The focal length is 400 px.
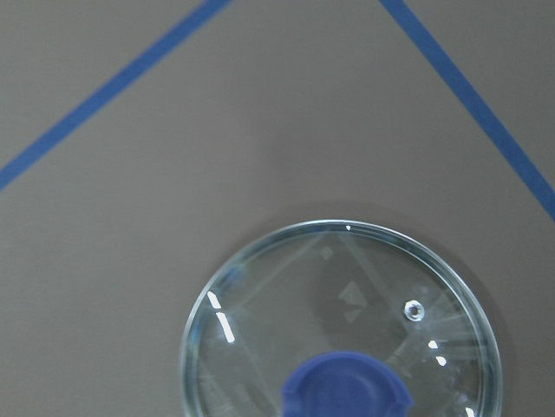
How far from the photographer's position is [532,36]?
0.221 meters

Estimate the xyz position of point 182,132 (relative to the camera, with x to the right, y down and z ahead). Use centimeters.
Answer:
(-5.6, -4.6, 23.7)

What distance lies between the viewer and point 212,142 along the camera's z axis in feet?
0.774

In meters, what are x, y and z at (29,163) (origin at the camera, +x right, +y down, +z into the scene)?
(-0.151, -0.028, 0.244)

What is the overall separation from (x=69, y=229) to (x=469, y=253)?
0.767 ft

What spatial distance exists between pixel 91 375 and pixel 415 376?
191 millimetres

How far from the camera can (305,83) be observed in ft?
0.759

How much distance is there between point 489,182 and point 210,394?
0.653ft

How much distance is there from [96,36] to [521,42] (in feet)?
0.800

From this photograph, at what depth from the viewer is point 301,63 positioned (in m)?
0.231

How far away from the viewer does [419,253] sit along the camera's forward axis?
225 mm

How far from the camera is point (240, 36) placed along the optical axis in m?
0.234

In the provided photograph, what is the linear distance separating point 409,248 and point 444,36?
0.393 ft

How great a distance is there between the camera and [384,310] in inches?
8.90

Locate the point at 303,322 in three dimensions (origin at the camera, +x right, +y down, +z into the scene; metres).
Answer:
(0.014, 0.063, 0.227)

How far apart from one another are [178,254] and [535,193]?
20.6 cm

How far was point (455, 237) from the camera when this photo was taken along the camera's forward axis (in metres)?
0.226

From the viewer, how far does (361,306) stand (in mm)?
227
